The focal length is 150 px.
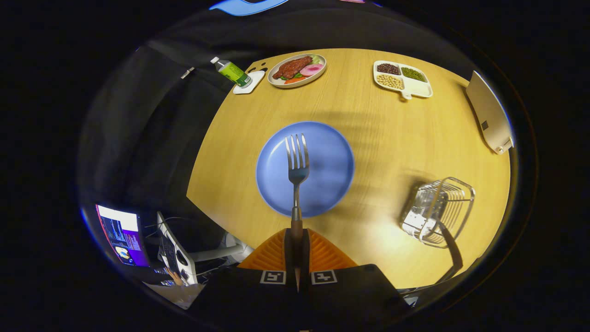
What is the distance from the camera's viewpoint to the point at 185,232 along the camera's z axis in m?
0.863

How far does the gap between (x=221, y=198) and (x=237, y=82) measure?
0.482m

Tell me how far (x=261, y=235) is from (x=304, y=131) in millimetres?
288

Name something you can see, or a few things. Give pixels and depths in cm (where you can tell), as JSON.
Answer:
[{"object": "round wooden table", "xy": [369, 138], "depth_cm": 26.9}, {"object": "plate", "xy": [297, 70], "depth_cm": 36.8}, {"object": "lit monitor", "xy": [122, 234]}]

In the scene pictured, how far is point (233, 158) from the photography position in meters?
0.409

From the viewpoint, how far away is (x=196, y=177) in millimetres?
479

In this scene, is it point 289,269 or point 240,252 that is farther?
point 240,252

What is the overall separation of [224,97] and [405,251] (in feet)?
3.961

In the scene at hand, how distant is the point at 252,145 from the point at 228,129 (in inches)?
6.09

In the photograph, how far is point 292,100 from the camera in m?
0.372

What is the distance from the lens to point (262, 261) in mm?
83

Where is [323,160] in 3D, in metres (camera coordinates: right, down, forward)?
(0.049, -0.026, 0.292)

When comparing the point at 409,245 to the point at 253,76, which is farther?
the point at 253,76

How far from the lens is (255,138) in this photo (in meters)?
0.390

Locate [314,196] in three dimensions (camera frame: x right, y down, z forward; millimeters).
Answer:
(30, 53, 278)

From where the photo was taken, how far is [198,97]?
26.30 inches

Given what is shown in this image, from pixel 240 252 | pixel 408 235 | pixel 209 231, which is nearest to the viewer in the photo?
pixel 408 235

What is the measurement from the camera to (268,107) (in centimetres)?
40.1
